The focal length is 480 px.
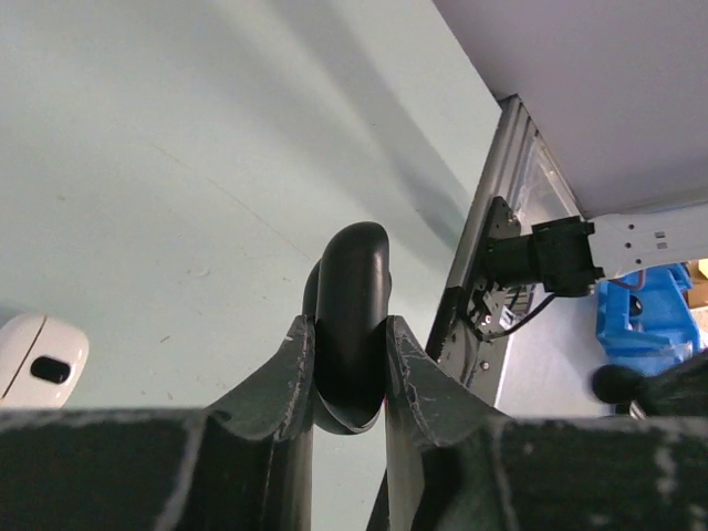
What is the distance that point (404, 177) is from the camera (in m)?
0.529

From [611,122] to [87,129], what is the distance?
735mm

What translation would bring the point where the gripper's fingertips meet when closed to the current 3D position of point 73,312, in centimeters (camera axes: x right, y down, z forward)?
(-16.9, 0.9, 13.7)

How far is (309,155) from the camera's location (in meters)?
0.435

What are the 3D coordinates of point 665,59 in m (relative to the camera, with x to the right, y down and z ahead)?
(0.426, -0.282, 0.637)

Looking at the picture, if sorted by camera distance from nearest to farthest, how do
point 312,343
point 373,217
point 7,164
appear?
1. point 312,343
2. point 7,164
3. point 373,217

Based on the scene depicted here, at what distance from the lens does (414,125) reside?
0.556 m

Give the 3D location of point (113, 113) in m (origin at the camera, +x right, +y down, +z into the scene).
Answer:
(-0.161, -0.102, 0.320)

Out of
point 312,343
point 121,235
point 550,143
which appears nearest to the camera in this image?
point 312,343

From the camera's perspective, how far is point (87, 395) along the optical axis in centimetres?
28.5

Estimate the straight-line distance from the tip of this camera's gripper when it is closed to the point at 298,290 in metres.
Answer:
0.260

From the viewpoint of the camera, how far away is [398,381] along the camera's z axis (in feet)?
0.333

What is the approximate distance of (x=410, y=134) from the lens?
1.802ft

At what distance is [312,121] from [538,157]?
483mm

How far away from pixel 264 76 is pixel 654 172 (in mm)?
690

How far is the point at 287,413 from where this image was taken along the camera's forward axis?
3.23 inches

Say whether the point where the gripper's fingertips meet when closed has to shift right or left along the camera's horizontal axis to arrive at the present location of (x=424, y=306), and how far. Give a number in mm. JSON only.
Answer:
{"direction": "right", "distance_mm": 76}

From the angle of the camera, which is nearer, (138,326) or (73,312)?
(73,312)

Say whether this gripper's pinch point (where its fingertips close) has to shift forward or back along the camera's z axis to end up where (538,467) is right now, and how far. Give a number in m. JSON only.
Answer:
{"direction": "back", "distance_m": 0.115}

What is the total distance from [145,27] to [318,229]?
0.203 m

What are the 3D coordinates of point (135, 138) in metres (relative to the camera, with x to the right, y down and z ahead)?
(-0.150, -0.087, 0.327)

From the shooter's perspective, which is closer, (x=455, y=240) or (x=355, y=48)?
(x=355, y=48)

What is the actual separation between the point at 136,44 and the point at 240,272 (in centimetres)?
17.8

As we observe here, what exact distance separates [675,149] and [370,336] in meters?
0.810

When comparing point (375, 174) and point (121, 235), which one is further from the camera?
point (375, 174)

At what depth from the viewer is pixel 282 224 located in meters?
0.404

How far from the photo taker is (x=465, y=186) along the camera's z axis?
61.6 cm
